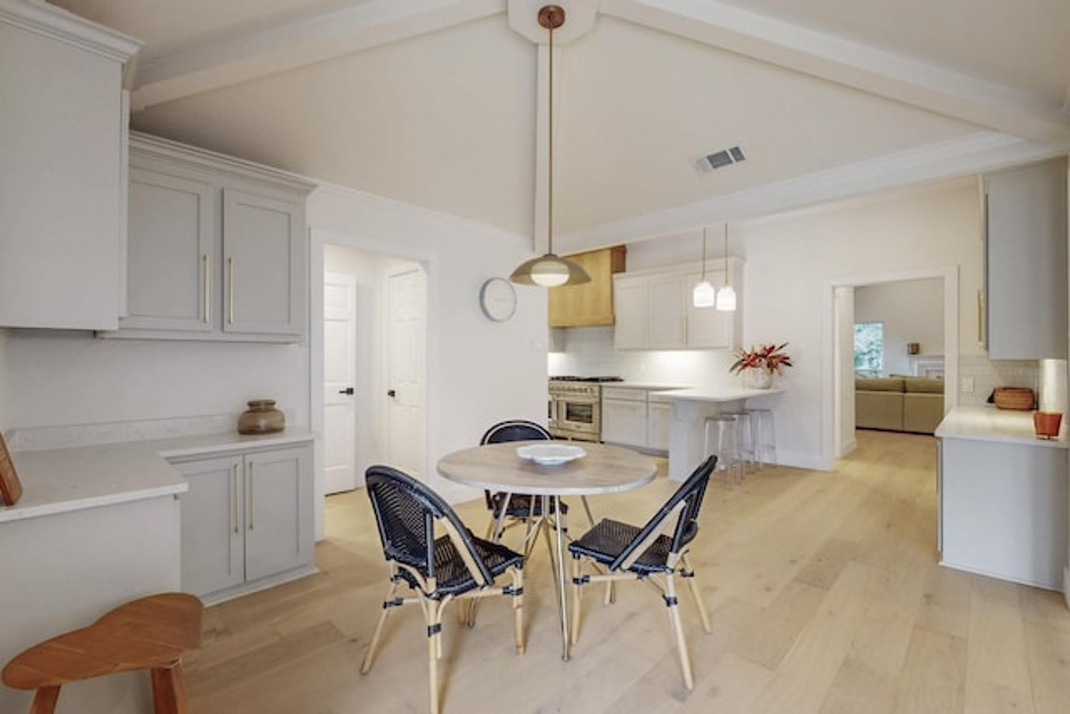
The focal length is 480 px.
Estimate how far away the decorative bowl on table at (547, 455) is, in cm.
235.2
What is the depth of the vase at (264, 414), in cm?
280.7
